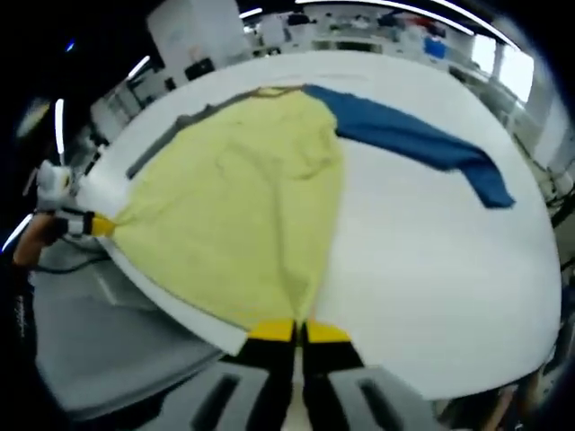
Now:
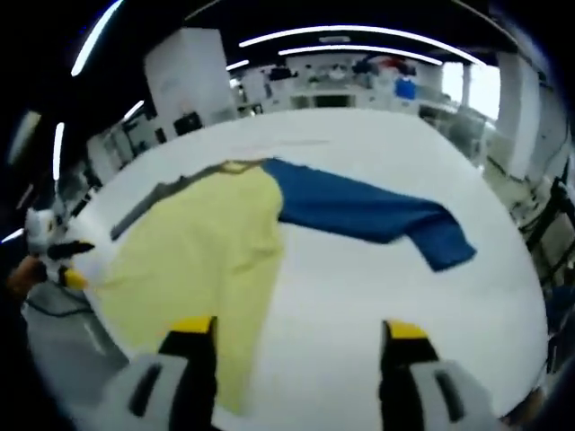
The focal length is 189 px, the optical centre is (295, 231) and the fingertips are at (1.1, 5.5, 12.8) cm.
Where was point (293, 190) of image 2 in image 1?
[344, 111]
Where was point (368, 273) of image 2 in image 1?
[432, 194]
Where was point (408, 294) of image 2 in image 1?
[467, 222]
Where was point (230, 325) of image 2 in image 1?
[296, 233]
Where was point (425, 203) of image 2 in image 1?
[471, 146]
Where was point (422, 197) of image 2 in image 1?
[468, 140]
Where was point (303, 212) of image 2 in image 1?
[359, 130]
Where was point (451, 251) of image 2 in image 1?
[497, 194]
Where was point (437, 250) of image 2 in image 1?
[486, 189]
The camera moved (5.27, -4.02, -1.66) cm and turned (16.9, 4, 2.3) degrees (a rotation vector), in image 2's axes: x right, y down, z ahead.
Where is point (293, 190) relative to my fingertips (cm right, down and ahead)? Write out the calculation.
In image 1: (344, 111)
Lens distortion: too large to triangulate
Depth ≈ 30.3 cm
Right of the camera = (x - centre x) * depth / focal length = (293 - 295) * 30.3 / 189 = -0.3 cm
Down from the camera = (y - centre y) * depth / focal length = (190 - 231) * 30.3 / 189 = -6.6 cm
From the fingertips = (right, down, depth) - fingertips = (-0.3, -6.6, 30.3) - (1.1, 5.5, 12.8) = (-1.4, -12.1, 17.5) cm
Would closing now pinch that exact spot? no
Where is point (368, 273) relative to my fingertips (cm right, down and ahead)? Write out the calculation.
In image 1: (432, 194)
Lens distortion: too large to triangulate
Depth ≈ 18.4 cm
Right of the camera ≈ 7.7 cm
Down from the camera ≈ 4.4 cm
From the fingertips = (right, down, depth) - fingertips = (7.7, 4.4, 18.4) - (1.1, 5.5, 12.8) = (6.6, -1.1, 5.6) cm
Would closing now pinch that exact spot? no
